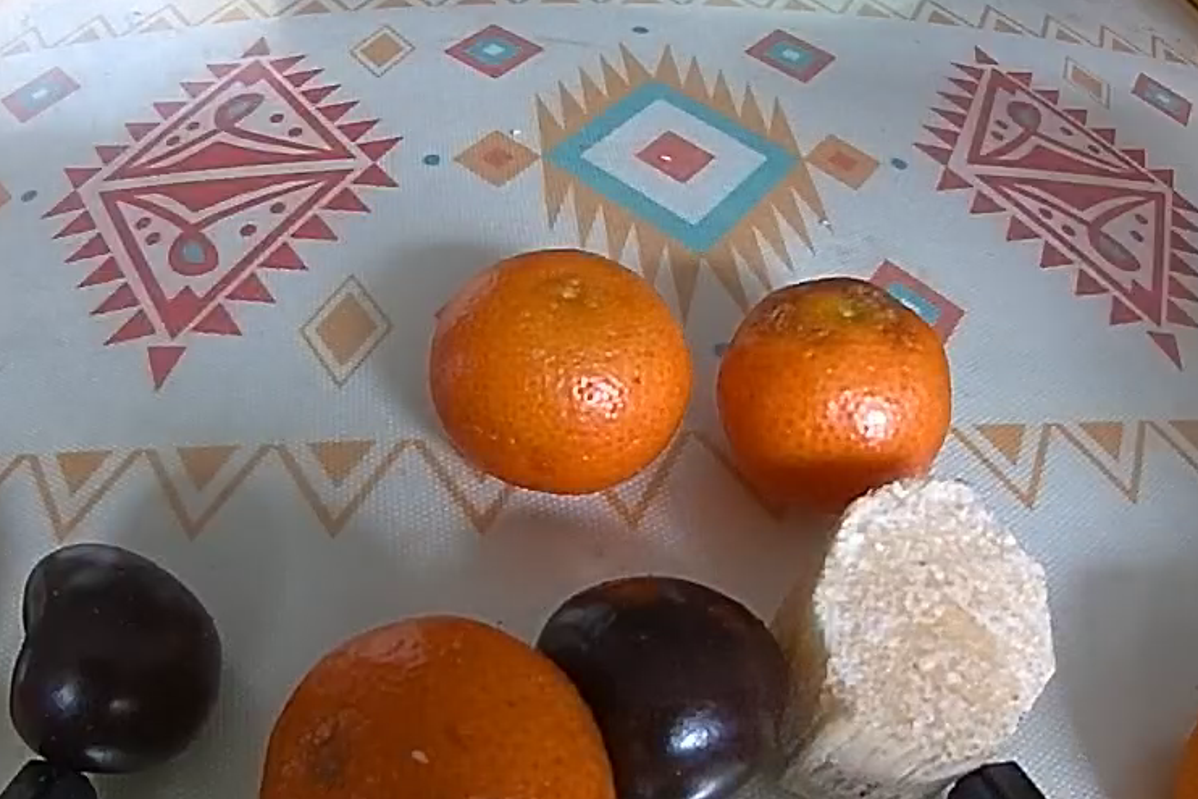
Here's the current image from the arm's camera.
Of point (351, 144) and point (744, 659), point (744, 659) is higher.
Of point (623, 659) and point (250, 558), point (250, 558) is lower.
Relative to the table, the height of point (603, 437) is 1.8 centimeters.
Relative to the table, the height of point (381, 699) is 3.2 centimeters.
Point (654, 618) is 2.2 centimeters above the table.
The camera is 11.5 centimeters above the table.
